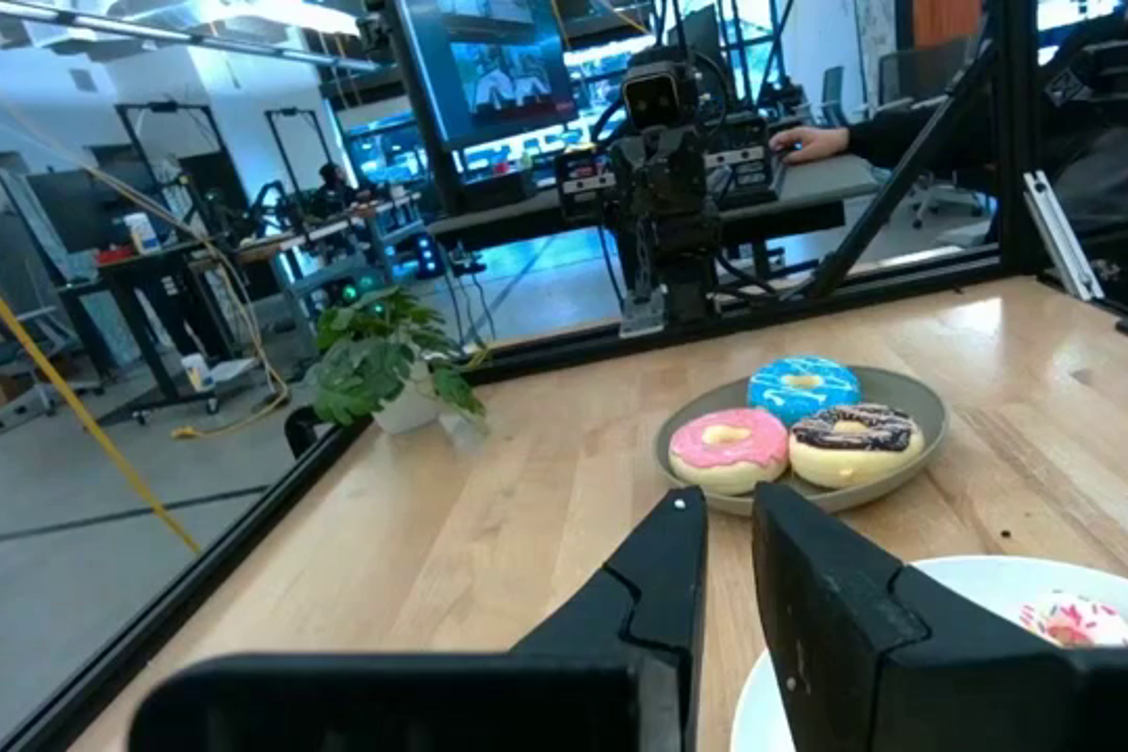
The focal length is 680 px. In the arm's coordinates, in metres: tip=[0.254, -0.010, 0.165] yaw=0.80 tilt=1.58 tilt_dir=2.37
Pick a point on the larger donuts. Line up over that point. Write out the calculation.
Larger donuts: at (805, 435)
Going straight down, the gripper lands: below the picture
Error right in the picture: about 0.054 m
Error up in the picture: about 0.291 m
Picture right, in the arm's axes = (cos(yaw), sin(yaw)) = (cos(0.80), sin(0.80)) = (0.697, 0.717)
Picture up, in the arm's axes = (-sin(yaw), cos(yaw)) = (-0.717, 0.697)
Move = error right * picture right + error up * picture up = 0.054 * (0.697, 0.717) + 0.291 * (-0.717, 0.697) = (-0.171, 0.242) m
Goal = tip + move = (0.254, -0.010) + (-0.171, 0.242) = (0.083, 0.232) m
Distance to move = sqrt((-0.171)^2 + 0.242^2) = 0.296 m
Lined up before moving (within 0.02 m)? 0.296 >= 0.02, so no
